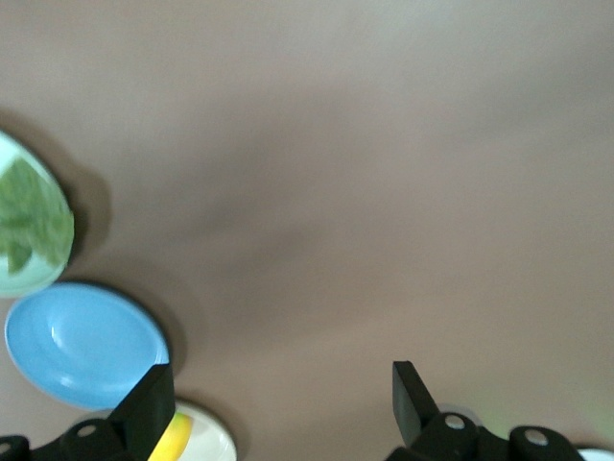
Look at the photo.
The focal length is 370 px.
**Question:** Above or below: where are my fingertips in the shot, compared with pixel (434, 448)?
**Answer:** The fingertips appear above pixel (434, 448) in the shot.

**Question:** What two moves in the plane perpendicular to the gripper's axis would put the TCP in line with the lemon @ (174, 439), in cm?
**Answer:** Shift 16.7 cm to the left and 25.2 cm down.

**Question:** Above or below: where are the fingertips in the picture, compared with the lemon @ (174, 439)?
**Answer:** The fingertips appear above the lemon @ (174, 439) in the picture.

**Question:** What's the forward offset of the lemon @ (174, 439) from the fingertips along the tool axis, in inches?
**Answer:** Estimated 11.8 in.

